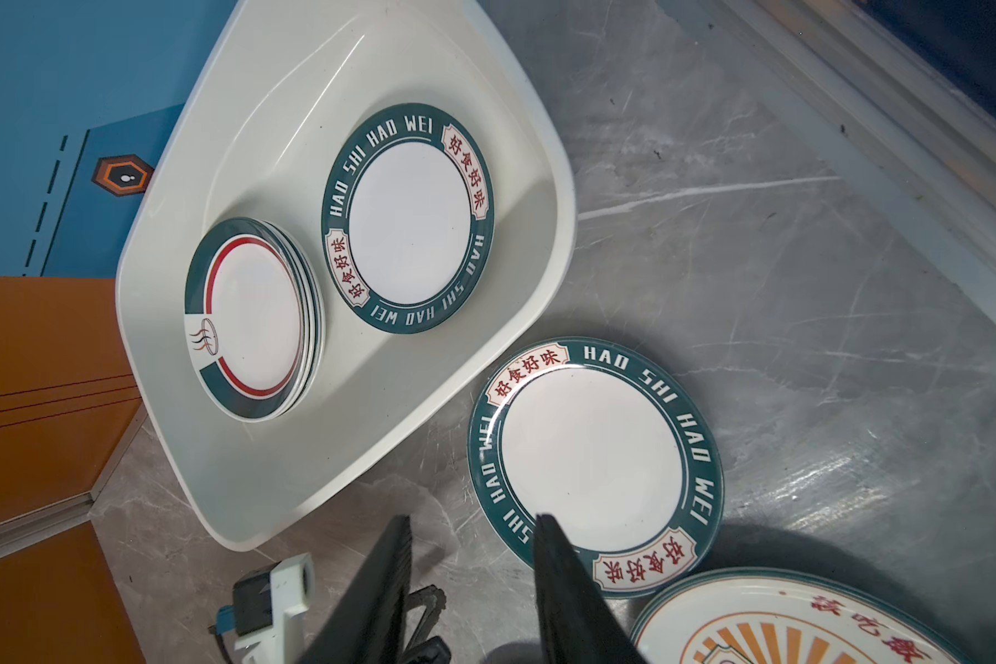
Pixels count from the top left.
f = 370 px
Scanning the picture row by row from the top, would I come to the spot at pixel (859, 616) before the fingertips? No
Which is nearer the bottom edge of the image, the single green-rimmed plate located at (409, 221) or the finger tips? The finger tips
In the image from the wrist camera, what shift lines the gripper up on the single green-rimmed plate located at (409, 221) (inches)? Left 2.0 in and up 0.5 in
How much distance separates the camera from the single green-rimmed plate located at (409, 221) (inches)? Around 13.0 in
